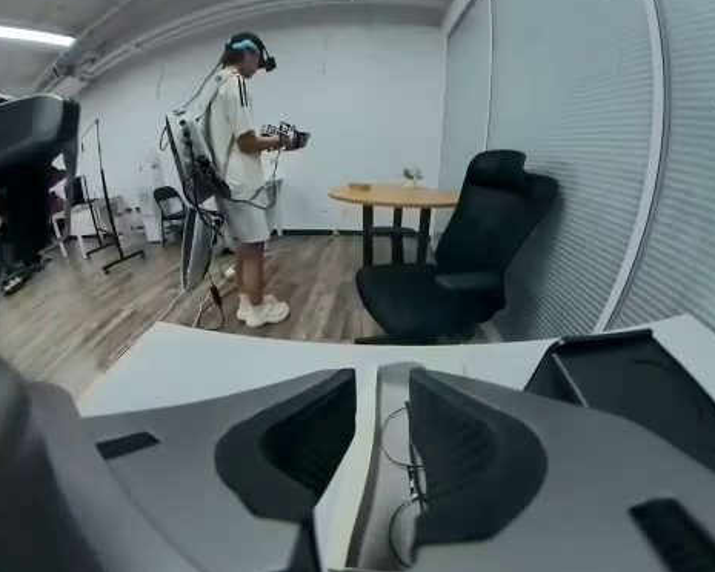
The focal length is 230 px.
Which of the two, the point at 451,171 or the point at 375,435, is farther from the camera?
the point at 451,171

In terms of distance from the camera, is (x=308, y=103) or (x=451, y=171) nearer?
(x=451, y=171)

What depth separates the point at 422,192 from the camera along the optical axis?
1522mm

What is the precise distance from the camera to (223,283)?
2.035 m

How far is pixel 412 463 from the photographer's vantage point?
0.155 meters

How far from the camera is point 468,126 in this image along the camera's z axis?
141.2 cm

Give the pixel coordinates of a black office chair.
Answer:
[457, 259]

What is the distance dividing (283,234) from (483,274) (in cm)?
287.9

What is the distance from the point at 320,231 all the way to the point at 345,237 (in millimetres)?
337

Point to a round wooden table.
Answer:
(392, 194)

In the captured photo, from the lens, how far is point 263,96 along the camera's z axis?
7.337 ft

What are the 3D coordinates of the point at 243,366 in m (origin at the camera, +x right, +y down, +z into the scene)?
(-0.128, 0.092, 0.250)

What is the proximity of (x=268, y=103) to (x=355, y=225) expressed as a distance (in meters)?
1.903

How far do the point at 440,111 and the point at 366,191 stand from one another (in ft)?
4.933

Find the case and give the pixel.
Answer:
(359,482)

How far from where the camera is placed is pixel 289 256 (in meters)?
2.539

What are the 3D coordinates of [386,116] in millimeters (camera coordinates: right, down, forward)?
(290, -1850, 2130)

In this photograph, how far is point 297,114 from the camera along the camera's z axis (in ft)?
7.548

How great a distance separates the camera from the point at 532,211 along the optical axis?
2.336 feet

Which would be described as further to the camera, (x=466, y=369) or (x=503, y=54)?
(x=503, y=54)

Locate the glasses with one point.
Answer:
[412,480]
